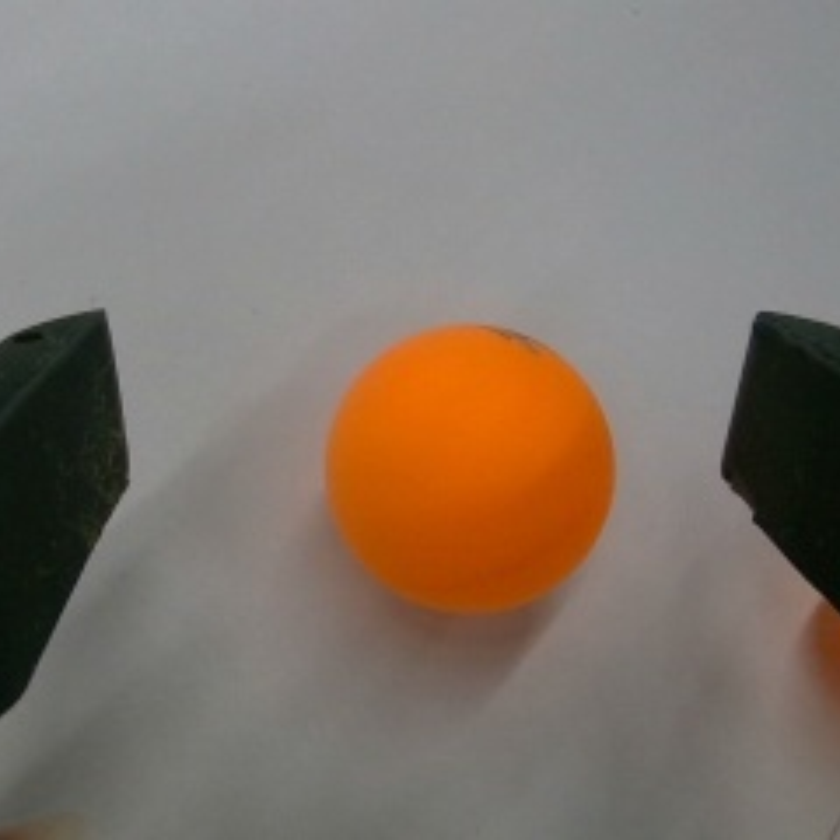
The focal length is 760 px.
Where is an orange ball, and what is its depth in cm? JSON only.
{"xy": [470, 467], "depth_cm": 8.9}
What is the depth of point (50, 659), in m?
0.106
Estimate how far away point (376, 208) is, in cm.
14.9
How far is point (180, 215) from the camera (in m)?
0.141
